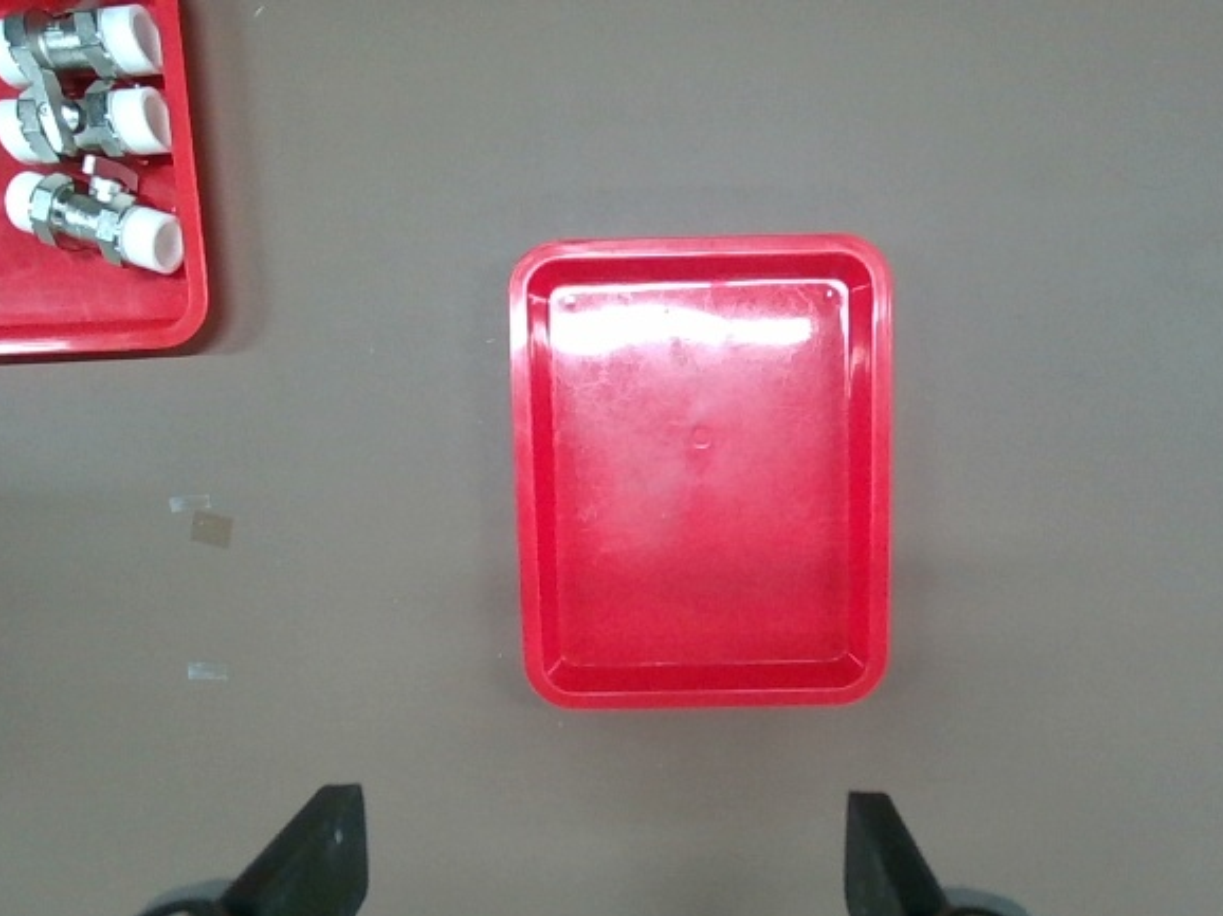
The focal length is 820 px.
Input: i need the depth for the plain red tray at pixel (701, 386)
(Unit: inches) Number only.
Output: 23.5
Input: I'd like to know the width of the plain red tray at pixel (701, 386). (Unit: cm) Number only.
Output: 26.0
